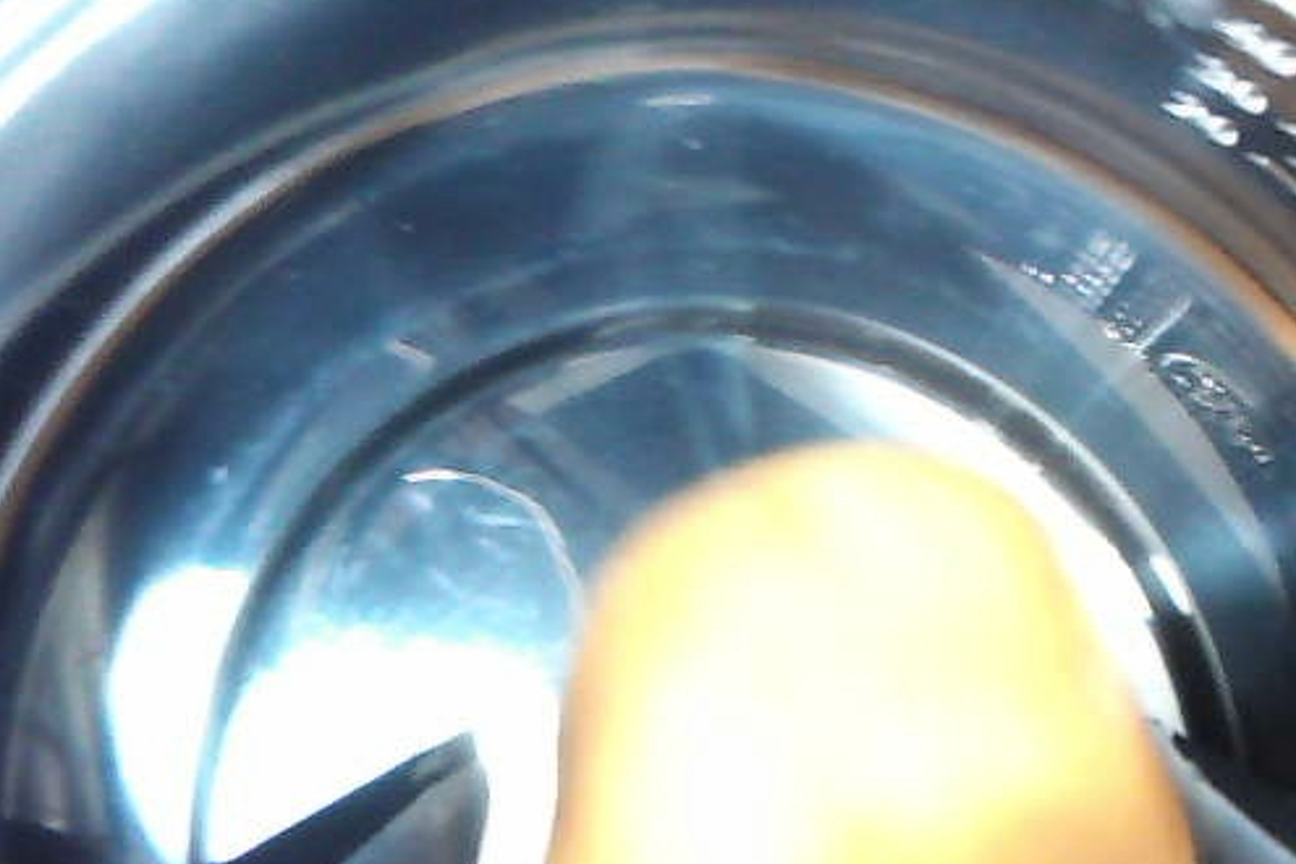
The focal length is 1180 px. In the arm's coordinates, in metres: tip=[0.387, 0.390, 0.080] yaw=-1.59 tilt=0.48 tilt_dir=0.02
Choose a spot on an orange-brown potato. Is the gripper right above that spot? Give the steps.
Orange-brown potato: at (860, 786)
Going straight down, the gripper lands at: (813, 750)
Offset right in the image: about 0.004 m
Offset up in the image: about 0.001 m
Image right, in the arm's axes = (cos(yaw), sin(yaw)) = (cos(-1.59), sin(-1.59)) = (-0.019, -1.000)
Image up, in the arm's axes = (-sin(yaw), cos(yaw)) = (1.000, -0.019)
Move = offset right * image right + offset up * image up = 0.004 * (-0.019, -1.000) + 0.001 * (1.000, -0.019) = (0.001, -0.004) m
Target = tip + move = (0.387, 0.390) + (0.001, -0.004) = (0.388, 0.386) m
Distance to move = sqrt(0.001^2 + (-0.004)^2) = 0.004 m
Lined up (within 0.02 m)? 0.004 < 0.02, so yes
